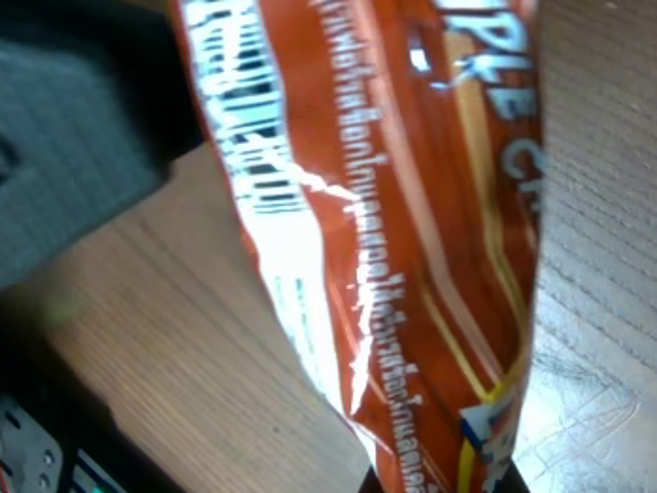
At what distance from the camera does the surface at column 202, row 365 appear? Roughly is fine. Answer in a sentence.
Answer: It's about 13 inches away.
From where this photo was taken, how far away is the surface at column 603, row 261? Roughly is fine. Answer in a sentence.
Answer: Its depth is about 8 inches.
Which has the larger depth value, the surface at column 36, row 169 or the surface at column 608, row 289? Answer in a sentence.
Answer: The surface at column 608, row 289 lies farther out.
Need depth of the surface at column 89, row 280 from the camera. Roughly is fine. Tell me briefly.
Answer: 15 inches from the camera.
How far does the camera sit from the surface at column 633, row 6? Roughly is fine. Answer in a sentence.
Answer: The camera is 7 inches from the surface at column 633, row 6.
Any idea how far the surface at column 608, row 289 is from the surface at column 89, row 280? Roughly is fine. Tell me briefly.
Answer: Estimated: 11 inches.
